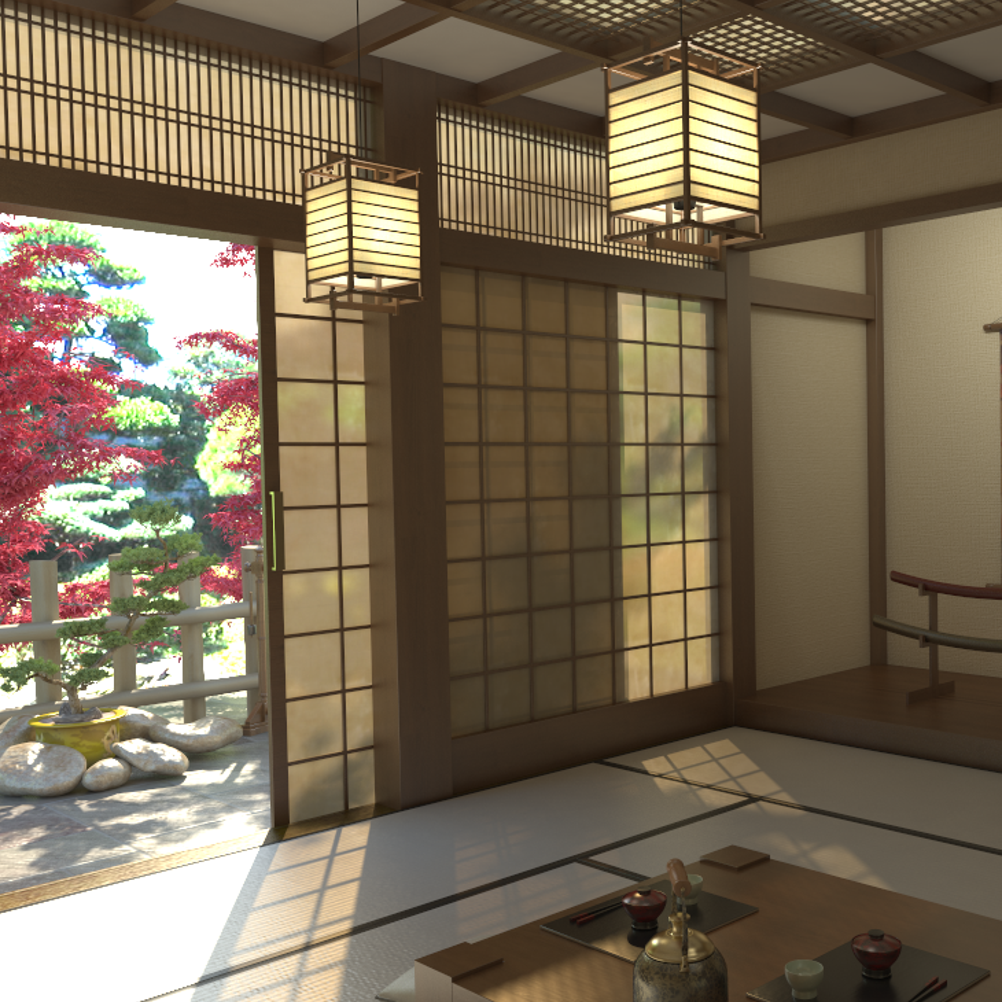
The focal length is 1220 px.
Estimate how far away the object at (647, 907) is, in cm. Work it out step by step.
Opposite edges: (621, 903), (666, 903)
Real size ≈ 10.0 cm
Apparent size = 666 - 621 = 45 px
Distance from the camera = focal length · real size / apparent size = 1220 · 10.0 / 45 = 271.1 cm
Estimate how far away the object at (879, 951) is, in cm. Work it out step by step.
Opposite edges: (851, 945), (902, 945)
Real size ≈ 10.1 cm
Apparent size = 902 - 851 = 51 px
Distance from the camera = focal length · real size / apparent size = 1220 · 10.1 / 51 = 241.6 cm
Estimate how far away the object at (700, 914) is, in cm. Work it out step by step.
Opposite edges: (543, 928), (756, 909)
Real size ≈ 48.0 cm
Apparent size = √((756 - 543)² + (928 - 909)²) = 214 px
Distance from the camera = focal length · real size / apparent size = 1220 · 48.0 / 214 = 273.6 cm
